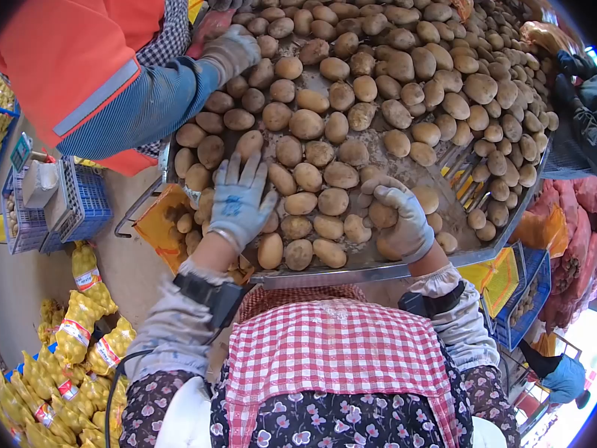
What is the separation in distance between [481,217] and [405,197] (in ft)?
1.003

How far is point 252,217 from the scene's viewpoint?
1.170 ft

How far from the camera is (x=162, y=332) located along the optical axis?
236mm

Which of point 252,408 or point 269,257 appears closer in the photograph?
point 252,408

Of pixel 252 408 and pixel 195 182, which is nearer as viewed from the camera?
pixel 252 408

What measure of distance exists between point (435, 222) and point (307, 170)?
0.917 ft

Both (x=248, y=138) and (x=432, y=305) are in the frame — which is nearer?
(x=432, y=305)

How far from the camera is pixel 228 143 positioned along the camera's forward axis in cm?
43.0

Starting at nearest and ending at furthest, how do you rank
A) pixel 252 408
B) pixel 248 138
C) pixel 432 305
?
pixel 252 408, pixel 432 305, pixel 248 138

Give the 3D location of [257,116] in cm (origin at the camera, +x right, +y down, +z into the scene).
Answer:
(-7.8, -21.4, 41.3)

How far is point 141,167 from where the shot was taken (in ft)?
1.441

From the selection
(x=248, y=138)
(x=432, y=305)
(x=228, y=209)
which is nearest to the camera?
(x=432, y=305)

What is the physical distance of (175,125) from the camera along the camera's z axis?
9.22 inches

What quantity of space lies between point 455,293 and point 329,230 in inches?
9.46

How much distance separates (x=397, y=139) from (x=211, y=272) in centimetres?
39.3

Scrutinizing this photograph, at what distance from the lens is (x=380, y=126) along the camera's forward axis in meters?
0.413

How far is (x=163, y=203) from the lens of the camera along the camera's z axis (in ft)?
1.830

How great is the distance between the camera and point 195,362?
23.2 cm

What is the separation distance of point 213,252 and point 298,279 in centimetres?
21.3

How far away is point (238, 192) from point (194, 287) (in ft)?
0.540

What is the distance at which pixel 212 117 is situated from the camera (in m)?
0.386

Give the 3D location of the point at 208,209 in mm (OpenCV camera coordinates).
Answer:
(-162, -27, 392)

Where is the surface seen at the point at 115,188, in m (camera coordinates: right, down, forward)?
(-1.201, -0.244, 1.146)
